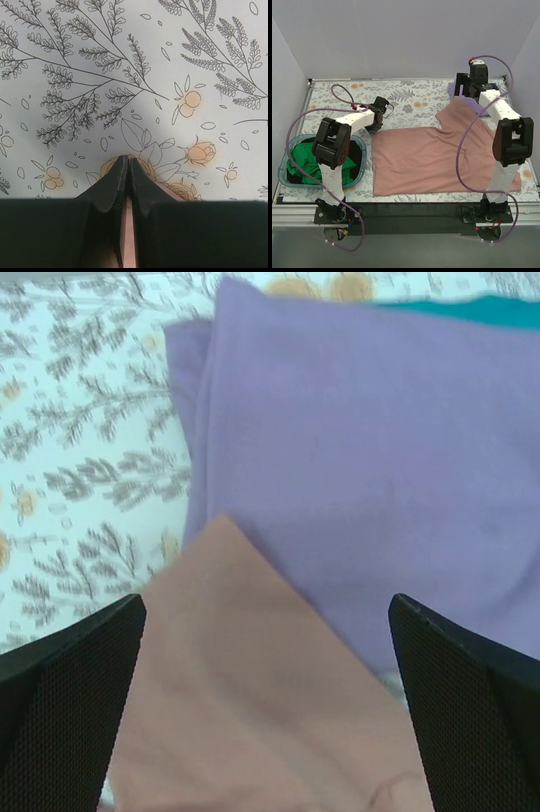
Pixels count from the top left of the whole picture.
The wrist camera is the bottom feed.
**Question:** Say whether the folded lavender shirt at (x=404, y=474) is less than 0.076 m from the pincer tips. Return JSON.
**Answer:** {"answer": false}

